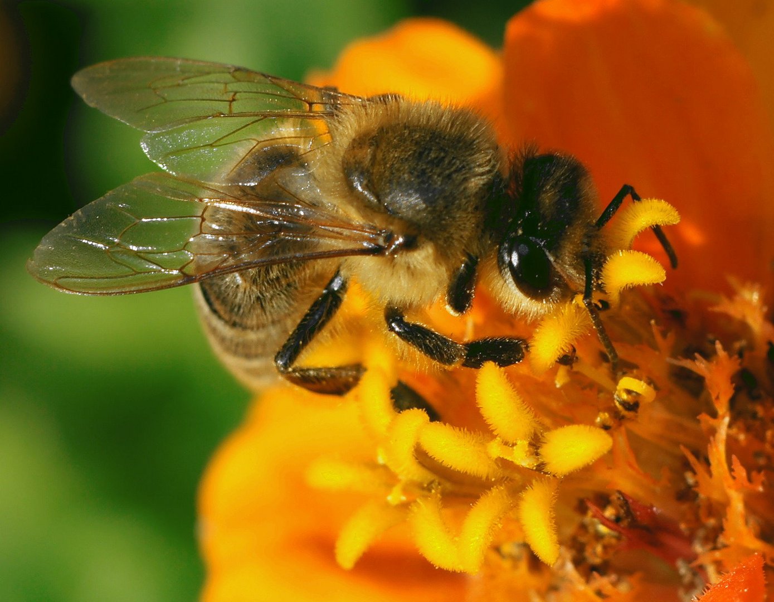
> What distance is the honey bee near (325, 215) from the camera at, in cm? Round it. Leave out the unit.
4
